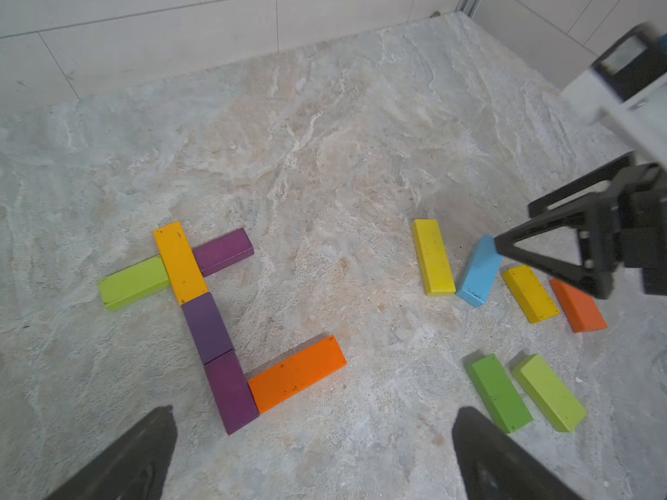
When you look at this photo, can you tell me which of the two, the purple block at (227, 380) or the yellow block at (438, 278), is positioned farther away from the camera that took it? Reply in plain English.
Probably the yellow block.
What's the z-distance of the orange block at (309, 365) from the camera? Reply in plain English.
Its depth is about 26.6 centimetres.
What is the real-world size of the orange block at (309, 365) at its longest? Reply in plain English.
Looks like 8.4 centimetres.
